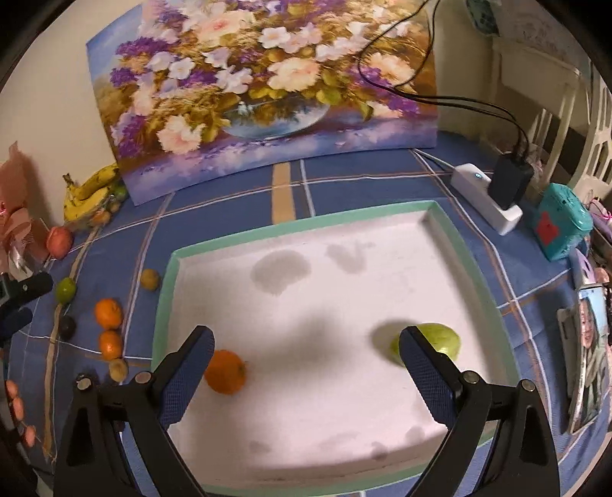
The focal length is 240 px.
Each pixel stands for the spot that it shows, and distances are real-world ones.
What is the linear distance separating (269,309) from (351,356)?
8.4cm

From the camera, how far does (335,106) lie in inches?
11.85

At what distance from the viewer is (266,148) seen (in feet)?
1.114

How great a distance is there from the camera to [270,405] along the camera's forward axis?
0.159m

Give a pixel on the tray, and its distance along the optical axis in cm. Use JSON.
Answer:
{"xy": [472, 265], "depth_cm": 17.6}

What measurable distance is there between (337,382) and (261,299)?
102mm

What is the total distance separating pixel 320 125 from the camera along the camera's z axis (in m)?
0.321

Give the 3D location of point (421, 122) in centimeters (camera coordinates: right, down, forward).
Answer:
(20.1, -24.1, 31.5)

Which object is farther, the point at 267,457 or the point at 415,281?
the point at 415,281

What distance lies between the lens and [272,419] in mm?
153

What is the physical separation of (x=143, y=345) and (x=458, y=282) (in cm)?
33.5

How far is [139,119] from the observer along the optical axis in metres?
0.266

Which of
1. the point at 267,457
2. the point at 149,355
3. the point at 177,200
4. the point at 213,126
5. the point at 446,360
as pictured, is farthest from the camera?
the point at 177,200

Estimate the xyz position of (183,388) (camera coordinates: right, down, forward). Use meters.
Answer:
(-0.046, 0.049, 0.072)

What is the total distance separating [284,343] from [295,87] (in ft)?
1.116

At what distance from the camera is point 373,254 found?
226 millimetres

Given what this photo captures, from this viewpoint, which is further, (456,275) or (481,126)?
(481,126)

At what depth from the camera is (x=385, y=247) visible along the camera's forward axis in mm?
229
